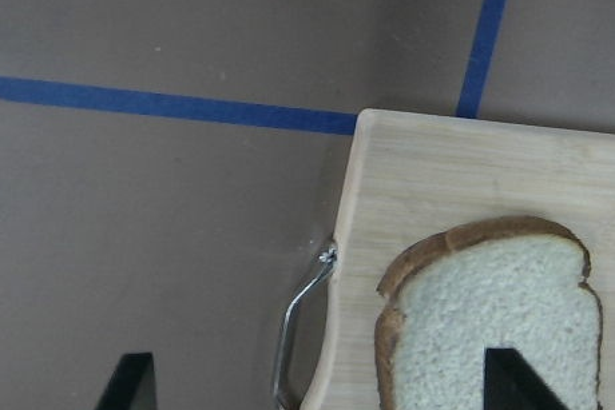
What's the approach distance from the fingertips to the bread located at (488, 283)? Say it as you would aloud.
One hundred fourteen millimetres
Left of the end effector or right of it, where's the bread?
Right
